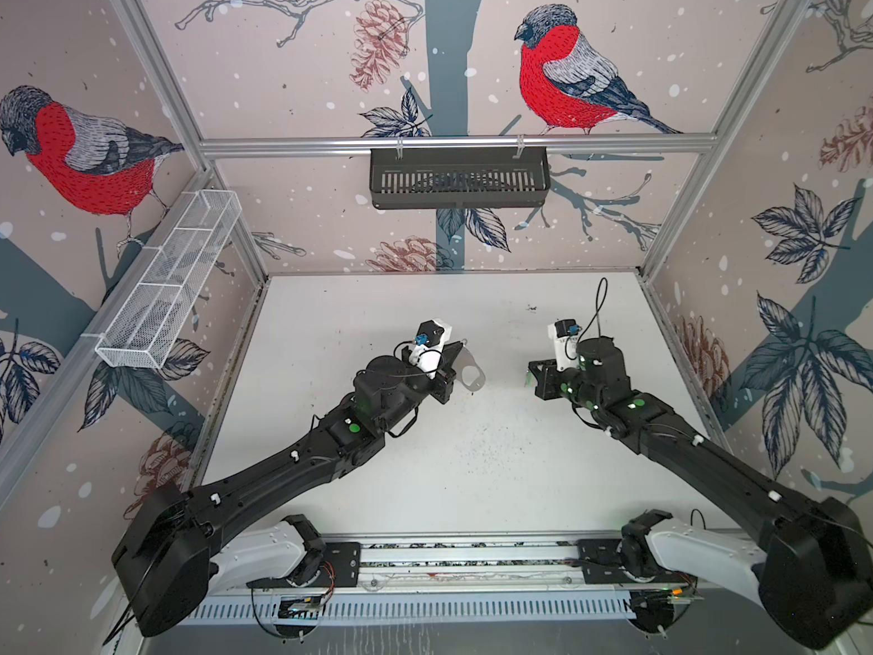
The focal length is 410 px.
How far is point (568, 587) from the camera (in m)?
0.723
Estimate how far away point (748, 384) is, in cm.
86.8
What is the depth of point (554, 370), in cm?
73.9
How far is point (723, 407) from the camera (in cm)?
95.2
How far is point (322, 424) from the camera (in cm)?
57.5
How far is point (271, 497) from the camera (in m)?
0.485
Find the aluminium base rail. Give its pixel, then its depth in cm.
(414, 581), 73.6 cm
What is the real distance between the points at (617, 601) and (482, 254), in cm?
88.3
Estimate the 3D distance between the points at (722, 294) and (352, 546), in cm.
96.8
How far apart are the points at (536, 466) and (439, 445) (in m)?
0.211
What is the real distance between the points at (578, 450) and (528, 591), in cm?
29.3
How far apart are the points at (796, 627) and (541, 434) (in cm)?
51.8
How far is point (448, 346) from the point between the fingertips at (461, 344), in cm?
3.7
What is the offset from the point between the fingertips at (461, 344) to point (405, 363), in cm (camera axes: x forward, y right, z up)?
-3.3, -9.8, -3.0
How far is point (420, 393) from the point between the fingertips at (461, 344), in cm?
13.3
